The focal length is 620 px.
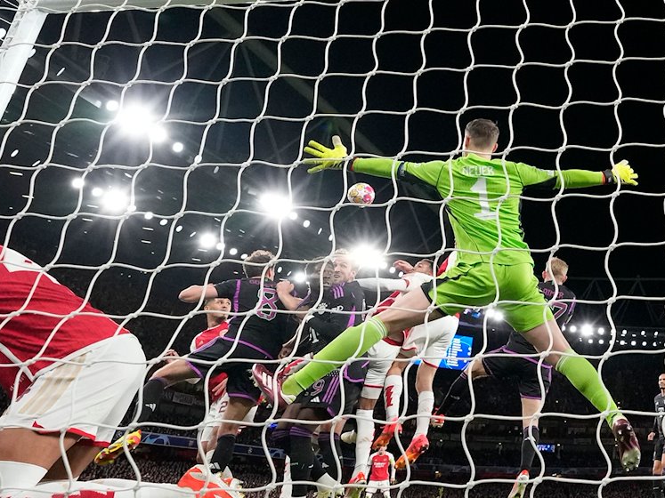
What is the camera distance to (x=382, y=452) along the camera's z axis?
4.37 m

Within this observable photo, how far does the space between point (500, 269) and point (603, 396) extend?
29.7 inches

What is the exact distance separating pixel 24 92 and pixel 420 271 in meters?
6.90

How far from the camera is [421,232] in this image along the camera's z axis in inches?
492

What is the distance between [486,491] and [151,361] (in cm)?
1429

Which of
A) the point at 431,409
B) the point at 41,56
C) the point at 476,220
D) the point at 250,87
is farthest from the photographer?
the point at 250,87

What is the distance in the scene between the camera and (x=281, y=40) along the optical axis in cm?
294

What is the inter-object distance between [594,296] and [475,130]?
1412cm

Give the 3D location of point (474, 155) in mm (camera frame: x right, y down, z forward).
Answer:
(743, -493, 3234)

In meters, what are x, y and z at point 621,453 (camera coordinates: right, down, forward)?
(1.33, 0.94, 2.83)

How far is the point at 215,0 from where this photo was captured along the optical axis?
334 cm

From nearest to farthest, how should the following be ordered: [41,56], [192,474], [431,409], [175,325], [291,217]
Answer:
[192,474]
[431,409]
[41,56]
[291,217]
[175,325]

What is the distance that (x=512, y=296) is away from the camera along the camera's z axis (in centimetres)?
301

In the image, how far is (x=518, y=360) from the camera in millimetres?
4573

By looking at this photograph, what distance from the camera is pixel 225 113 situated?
957 cm

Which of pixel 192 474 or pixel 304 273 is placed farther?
pixel 304 273

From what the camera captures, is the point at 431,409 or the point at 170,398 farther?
the point at 170,398

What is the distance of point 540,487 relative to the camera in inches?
535

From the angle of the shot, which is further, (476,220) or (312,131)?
(312,131)

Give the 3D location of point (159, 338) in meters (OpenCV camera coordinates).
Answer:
(-4.09, 2.12, 14.58)

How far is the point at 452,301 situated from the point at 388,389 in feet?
6.57

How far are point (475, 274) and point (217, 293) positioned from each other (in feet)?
6.24

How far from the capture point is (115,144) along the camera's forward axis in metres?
10.5
